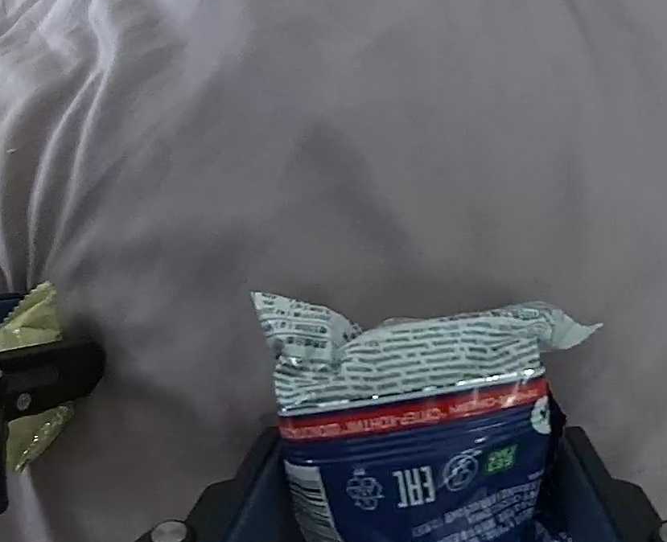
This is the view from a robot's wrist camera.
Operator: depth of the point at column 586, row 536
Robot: around 7.4 cm
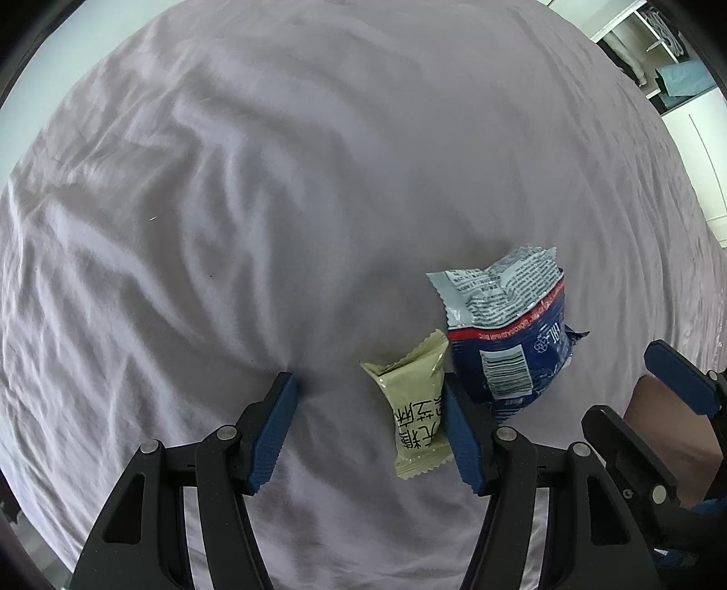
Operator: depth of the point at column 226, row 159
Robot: around 10.2 cm
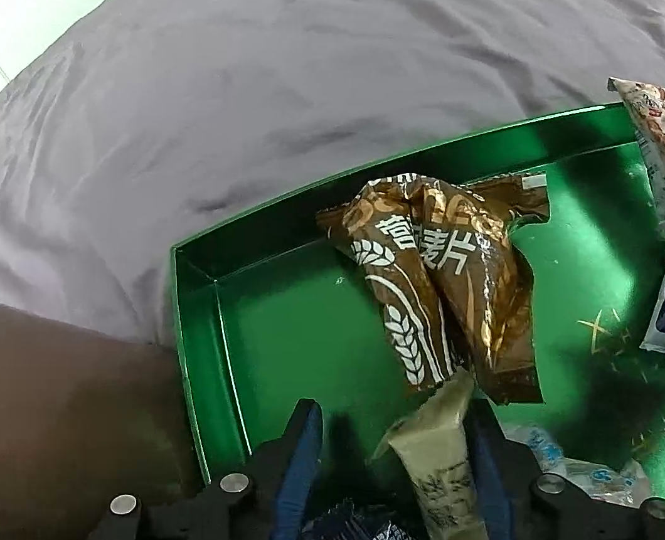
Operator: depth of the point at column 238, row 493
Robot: around 6.9 cm
